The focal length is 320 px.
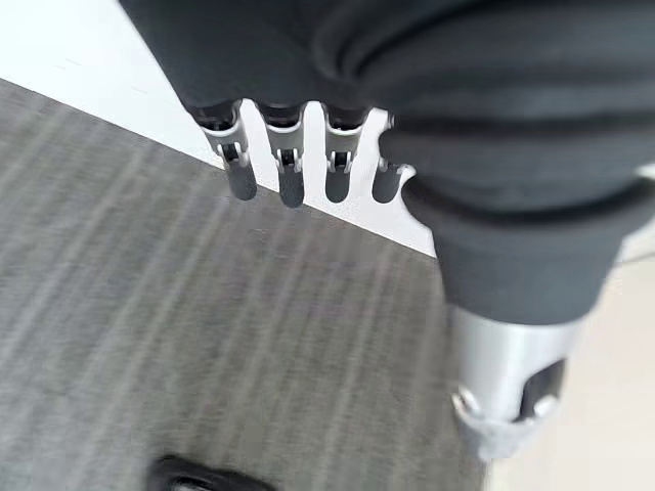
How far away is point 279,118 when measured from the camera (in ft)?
0.414

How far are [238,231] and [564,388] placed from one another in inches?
21.20

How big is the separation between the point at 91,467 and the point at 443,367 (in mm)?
522

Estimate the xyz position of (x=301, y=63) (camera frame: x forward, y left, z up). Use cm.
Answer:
(6.2, 0.7, 3.9)

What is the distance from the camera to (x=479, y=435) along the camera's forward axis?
0.189 ft

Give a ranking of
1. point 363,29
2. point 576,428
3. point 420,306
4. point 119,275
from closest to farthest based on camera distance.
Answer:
point 363,29 < point 576,428 < point 119,275 < point 420,306

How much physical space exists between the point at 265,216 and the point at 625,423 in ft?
1.823

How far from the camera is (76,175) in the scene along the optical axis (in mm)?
503

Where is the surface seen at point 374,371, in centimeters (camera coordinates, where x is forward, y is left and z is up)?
(51.8, -6.2, -17.5)

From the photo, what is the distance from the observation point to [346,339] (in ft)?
1.721

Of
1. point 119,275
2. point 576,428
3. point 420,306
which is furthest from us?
point 420,306

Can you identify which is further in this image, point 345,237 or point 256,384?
point 345,237

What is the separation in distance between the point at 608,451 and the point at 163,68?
515 millimetres

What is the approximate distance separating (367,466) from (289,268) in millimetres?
326

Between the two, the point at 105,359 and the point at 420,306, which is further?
the point at 420,306

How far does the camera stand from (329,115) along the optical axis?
123mm

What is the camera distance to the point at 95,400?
42.3 centimetres

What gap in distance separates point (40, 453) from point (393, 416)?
1.558ft

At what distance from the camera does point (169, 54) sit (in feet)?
0.225

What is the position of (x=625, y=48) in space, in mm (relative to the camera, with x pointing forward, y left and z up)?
(30, -27, 20)

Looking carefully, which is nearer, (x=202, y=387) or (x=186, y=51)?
(x=186, y=51)

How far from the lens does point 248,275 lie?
52.0 centimetres

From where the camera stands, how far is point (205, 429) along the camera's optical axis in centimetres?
44.2
